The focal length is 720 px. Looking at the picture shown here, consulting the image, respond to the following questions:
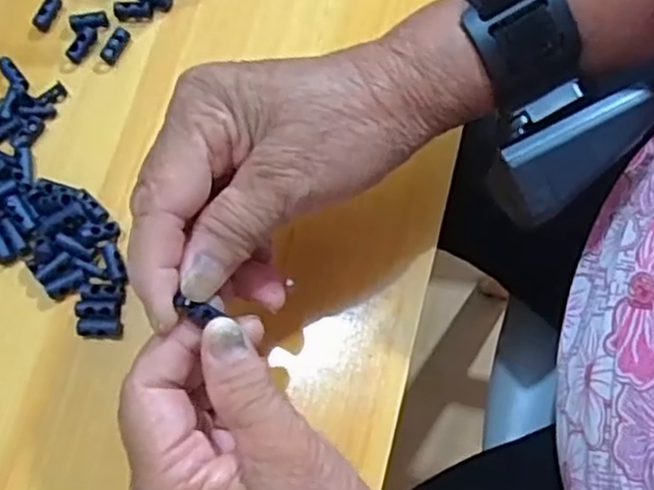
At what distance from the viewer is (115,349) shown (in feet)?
1.08

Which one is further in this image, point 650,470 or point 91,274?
point 91,274

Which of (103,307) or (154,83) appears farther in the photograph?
(154,83)

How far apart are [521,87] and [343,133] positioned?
0.238ft

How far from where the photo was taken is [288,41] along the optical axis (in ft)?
1.25

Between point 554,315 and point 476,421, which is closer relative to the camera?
point 554,315

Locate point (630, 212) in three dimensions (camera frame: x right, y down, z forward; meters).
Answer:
(0.135, -0.015, 0.313)

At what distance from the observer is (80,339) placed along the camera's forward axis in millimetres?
332

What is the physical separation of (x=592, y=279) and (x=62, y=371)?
0.802 feet

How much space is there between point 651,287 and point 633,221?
0.04 meters

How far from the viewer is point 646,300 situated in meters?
0.27

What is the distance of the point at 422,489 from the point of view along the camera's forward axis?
370mm

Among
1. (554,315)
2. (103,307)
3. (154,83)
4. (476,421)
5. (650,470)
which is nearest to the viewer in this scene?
(650,470)

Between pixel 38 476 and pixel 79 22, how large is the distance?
0.22 m

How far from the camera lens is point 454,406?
0.80m

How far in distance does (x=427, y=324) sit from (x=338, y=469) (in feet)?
1.92

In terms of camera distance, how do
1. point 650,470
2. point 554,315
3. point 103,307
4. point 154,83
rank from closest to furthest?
point 650,470 < point 103,307 < point 154,83 < point 554,315

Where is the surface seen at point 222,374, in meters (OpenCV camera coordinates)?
(-0.037, 0.046, 0.254)

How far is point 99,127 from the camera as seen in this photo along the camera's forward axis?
36.7 cm

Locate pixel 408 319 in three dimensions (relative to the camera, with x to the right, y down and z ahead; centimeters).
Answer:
(3.8, 3.4, 32.5)

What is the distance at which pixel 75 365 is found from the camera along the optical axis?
32.9cm

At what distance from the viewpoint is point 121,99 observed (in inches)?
14.65

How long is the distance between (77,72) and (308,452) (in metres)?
0.24
